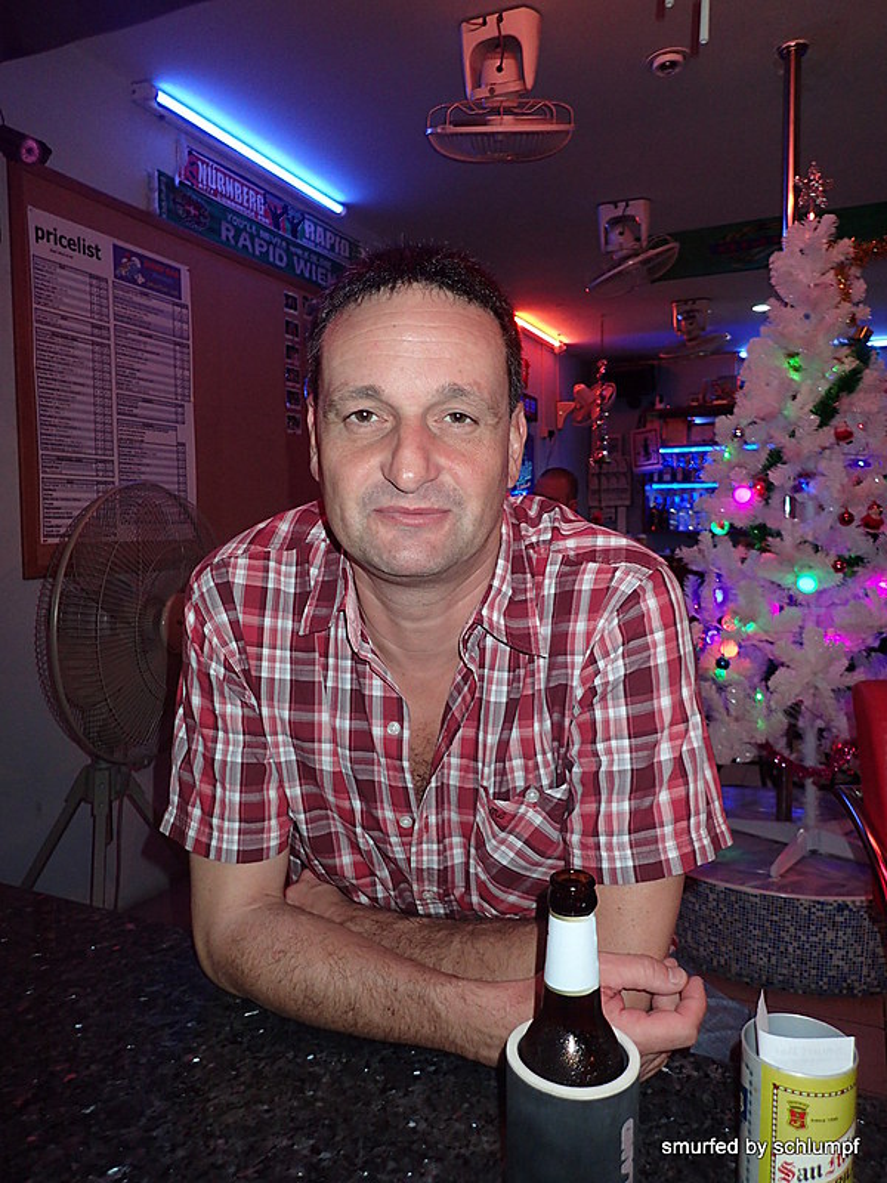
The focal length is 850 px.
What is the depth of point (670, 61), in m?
2.64
